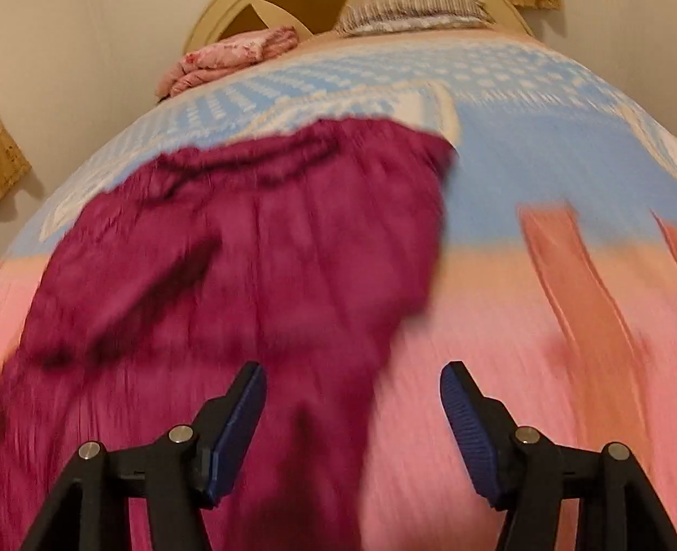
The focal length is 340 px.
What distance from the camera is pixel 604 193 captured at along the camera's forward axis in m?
0.217

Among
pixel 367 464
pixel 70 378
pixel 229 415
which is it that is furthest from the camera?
pixel 70 378

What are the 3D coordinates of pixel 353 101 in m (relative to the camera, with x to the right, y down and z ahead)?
(0.021, -0.270, 0.471)

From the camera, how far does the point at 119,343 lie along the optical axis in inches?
7.79

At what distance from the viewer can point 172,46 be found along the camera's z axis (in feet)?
4.886

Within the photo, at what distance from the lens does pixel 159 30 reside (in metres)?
1.408

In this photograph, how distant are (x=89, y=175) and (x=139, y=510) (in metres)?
0.889

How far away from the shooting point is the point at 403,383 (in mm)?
160

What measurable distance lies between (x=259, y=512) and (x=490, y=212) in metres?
0.244

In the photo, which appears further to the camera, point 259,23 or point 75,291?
point 259,23

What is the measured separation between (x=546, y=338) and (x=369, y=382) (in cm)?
10.0

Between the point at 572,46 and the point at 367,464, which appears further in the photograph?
the point at 572,46

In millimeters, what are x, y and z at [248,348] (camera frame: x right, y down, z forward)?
(-50, 40, 178)

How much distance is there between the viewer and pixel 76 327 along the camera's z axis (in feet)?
0.717

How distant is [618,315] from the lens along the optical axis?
145 mm

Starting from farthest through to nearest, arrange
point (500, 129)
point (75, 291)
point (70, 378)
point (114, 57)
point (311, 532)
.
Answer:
point (114, 57), point (500, 129), point (75, 291), point (70, 378), point (311, 532)

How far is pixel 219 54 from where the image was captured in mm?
1045

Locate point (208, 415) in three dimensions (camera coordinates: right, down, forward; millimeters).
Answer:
(-35, 37, 80)

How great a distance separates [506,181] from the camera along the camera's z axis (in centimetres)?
25.5

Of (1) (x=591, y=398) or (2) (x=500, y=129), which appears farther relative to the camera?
(2) (x=500, y=129)

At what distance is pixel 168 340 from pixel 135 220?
7.59 inches

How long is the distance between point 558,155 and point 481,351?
0.239 m

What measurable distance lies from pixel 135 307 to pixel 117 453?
183mm
